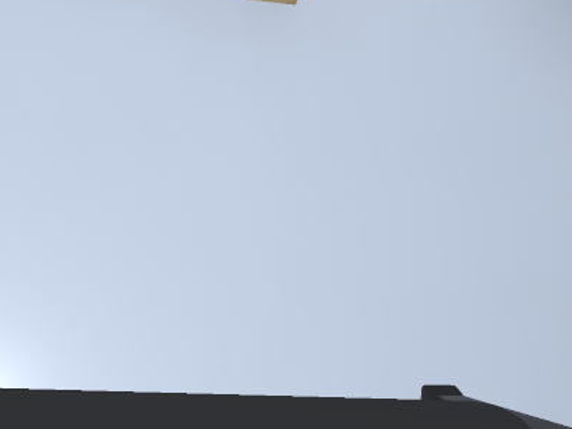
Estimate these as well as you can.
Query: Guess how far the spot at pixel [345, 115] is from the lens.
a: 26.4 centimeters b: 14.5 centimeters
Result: a
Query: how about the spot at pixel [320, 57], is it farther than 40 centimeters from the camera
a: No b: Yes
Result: a
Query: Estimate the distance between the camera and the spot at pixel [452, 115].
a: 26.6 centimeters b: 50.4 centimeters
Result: a
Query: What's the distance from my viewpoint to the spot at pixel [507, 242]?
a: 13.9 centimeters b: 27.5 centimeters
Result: b
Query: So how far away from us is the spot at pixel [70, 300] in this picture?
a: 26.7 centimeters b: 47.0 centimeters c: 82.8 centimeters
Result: a
